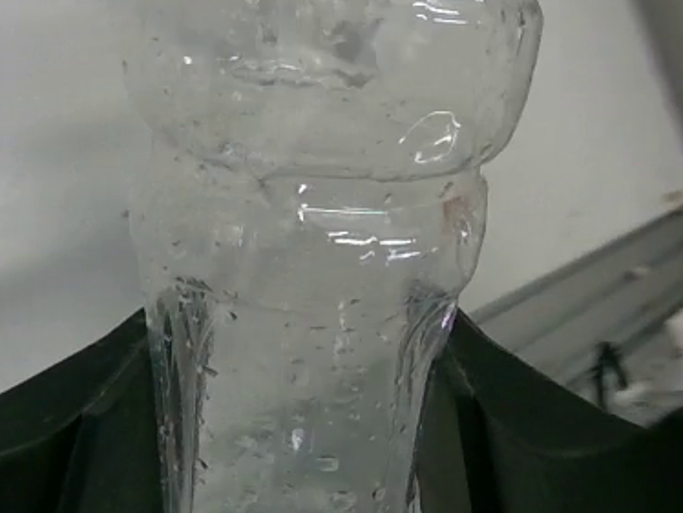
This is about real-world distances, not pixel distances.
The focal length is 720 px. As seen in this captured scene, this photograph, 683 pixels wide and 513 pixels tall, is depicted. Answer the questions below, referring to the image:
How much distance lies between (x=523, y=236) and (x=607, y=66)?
21.6 cm

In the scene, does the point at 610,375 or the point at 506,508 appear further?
the point at 610,375

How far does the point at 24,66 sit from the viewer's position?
1.036 feet

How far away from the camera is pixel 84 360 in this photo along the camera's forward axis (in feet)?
0.326

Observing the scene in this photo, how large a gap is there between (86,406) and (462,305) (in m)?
0.386

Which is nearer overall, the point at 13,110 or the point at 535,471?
the point at 535,471

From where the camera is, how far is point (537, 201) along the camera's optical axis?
1.705ft

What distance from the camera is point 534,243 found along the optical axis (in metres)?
0.507

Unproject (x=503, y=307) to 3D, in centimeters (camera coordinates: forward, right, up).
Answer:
(47.6, 10.7, -3.3)

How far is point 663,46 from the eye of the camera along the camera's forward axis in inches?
27.83

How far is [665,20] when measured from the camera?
0.703m

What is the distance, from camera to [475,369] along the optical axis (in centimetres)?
9.6

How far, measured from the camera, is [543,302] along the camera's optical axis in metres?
0.502

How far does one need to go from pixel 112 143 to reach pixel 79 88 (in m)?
0.030

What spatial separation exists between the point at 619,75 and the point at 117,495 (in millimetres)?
630

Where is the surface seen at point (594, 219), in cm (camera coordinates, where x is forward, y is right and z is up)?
(55.7, 19.7, 2.9)

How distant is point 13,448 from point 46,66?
29.8 centimetres

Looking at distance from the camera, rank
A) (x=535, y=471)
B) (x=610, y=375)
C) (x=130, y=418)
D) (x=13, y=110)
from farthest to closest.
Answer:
(x=610, y=375)
(x=13, y=110)
(x=130, y=418)
(x=535, y=471)

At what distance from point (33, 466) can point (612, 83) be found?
63.4 cm

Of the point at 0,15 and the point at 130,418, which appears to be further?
the point at 0,15

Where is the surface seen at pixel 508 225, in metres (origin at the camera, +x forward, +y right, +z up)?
(0.495, 0.115, 0.022)

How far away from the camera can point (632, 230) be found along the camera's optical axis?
586mm

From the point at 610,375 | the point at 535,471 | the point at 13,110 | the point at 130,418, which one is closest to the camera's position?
the point at 535,471
